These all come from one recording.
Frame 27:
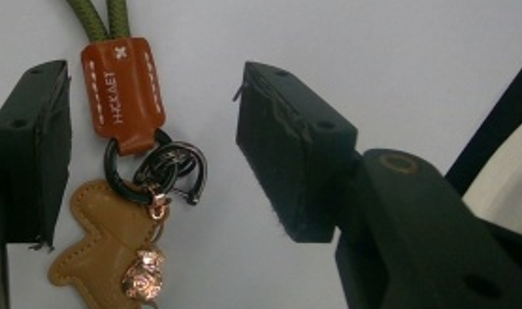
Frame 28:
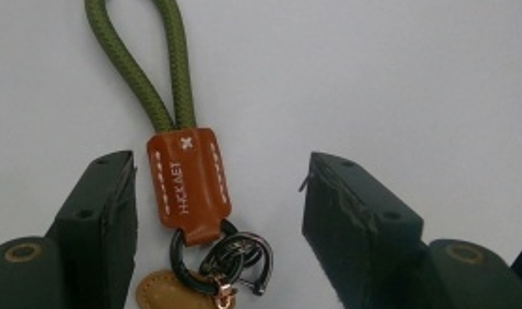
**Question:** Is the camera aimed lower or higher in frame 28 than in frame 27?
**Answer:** higher

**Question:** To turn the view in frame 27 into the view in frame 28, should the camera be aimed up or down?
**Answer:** up

